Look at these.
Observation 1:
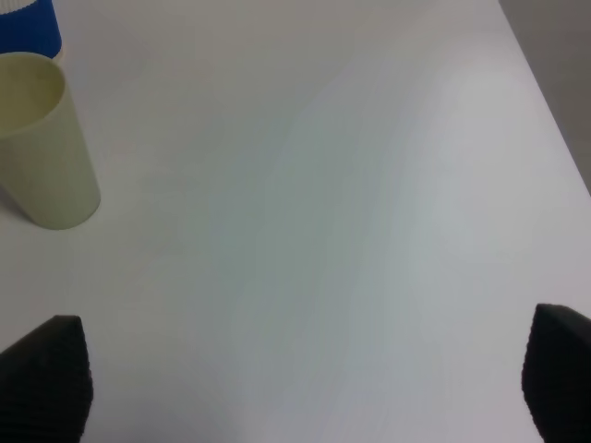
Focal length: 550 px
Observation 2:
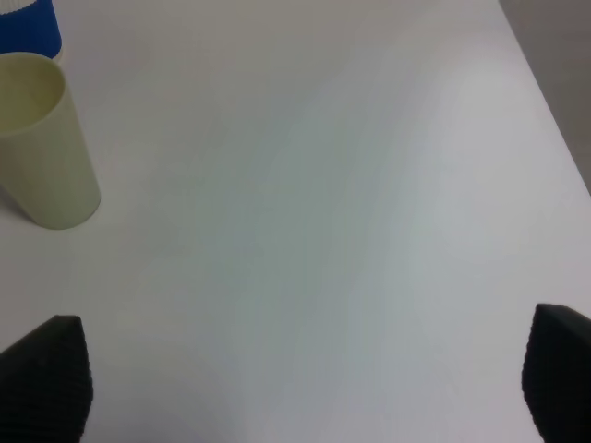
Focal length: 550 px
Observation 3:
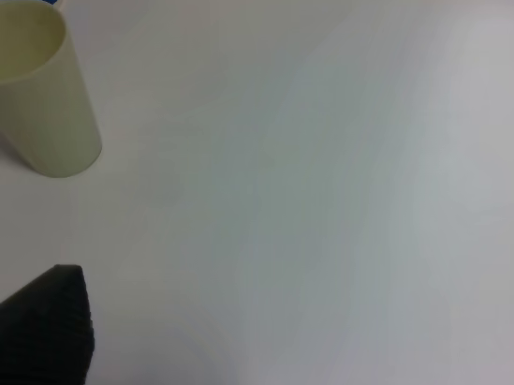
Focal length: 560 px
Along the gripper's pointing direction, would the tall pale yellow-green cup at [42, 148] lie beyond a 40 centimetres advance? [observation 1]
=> No
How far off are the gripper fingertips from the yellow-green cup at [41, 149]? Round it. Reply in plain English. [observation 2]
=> I'd put it at 27 centimetres.
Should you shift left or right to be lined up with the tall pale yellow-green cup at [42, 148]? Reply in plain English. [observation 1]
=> It's left for the tall pale yellow-green cup at [42, 148].
